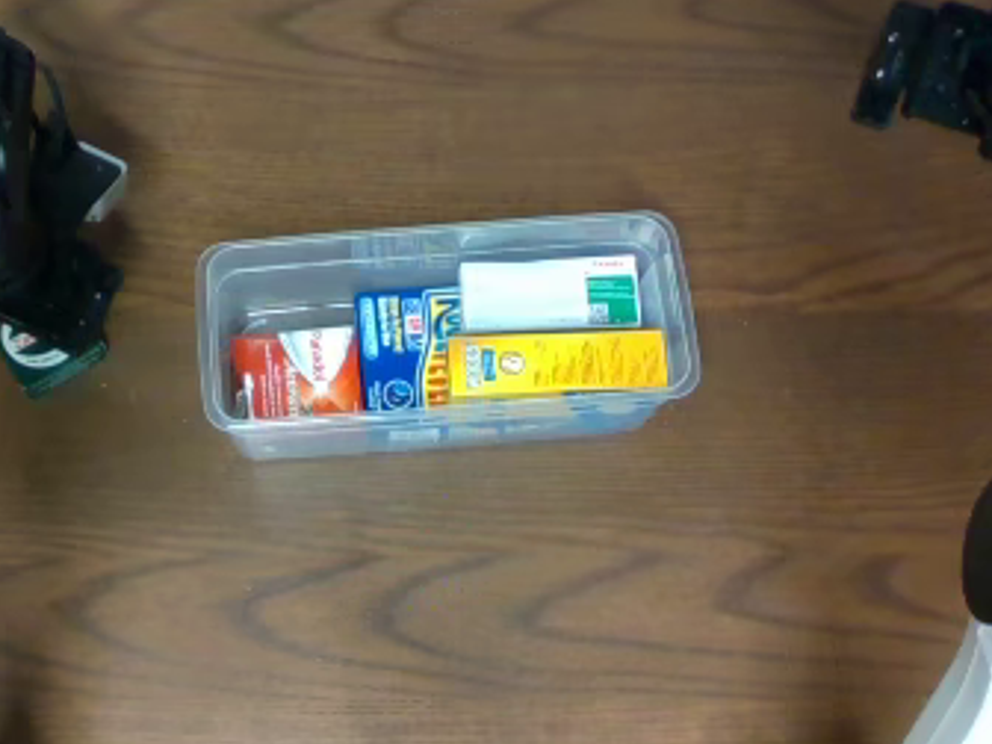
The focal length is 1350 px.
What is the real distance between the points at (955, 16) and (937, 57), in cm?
2.5
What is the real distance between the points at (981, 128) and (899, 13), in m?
0.081
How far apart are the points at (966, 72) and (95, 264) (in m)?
0.508
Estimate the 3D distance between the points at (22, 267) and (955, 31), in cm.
53.4
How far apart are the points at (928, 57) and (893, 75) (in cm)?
2.3
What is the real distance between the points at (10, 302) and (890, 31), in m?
0.535
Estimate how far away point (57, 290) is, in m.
0.847
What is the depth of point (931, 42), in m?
0.715
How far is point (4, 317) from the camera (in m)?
0.851
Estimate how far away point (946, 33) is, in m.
0.714
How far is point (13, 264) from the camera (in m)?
0.796
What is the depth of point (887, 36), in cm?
73.7
